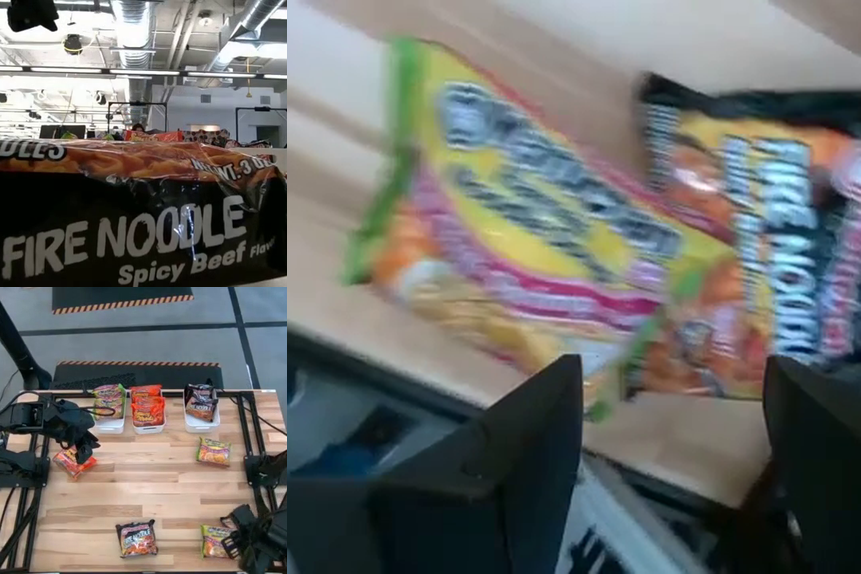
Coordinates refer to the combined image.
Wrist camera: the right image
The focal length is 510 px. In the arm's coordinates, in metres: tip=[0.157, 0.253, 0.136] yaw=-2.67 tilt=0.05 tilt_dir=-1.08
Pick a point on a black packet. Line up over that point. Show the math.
Black packet: pixel (790, 182)
Where the gripper would land: (656, 268)
Offset right in the image ≈ 0.056 m
Offset up in the image ≈ 0.030 m
Image right, in the arm's axes = (cos(yaw), sin(yaw)) = (cos(-2.67), sin(-2.67)) = (-0.891, -0.454)
Image up, in the arm's axes = (-sin(yaw), cos(yaw)) = (0.454, -0.891)
Move = offset right × image right + offset up × image up = 0.056 × (-0.891, -0.454) + 0.030 × (0.454, -0.891) = (-0.036, -0.052) m
New position = tip + move = (0.157, 0.253) + (-0.036, -0.052) = (0.121, 0.201) m
Length of the move = √((-0.036)² + (-0.052)²) = 0.063 m
Already lined up (within 0.02 m)? 0.063 ≥ 0.02, so no
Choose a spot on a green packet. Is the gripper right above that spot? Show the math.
Green packet: pixel (517, 216)
Where the gripper would land: (656, 268)
Offset right in the image ≈ -0.051 m
Offset up in the image ≈ 0.021 m
Image right, in the arm's axes = (cos(yaw), sin(yaw)) = (cos(-2.67), sin(-2.67)) = (-0.891, -0.454)
Image up, in the arm's axes = (-sin(yaw), cos(yaw)) = (0.454, -0.891)
Move = offset right × image right + offset up × image up = -0.051 × (-0.891, -0.454) + 0.021 × (0.454, -0.891) = (0.055, 0.004) m
New position = tip + move = (0.157, 0.253) + (0.055, 0.004) = (0.212, 0.257) m
Length of the move = √(0.055² + 0.004²) = 0.055 m
Lined up (within 0.02 m)? 0.055 ≥ 0.02, so no
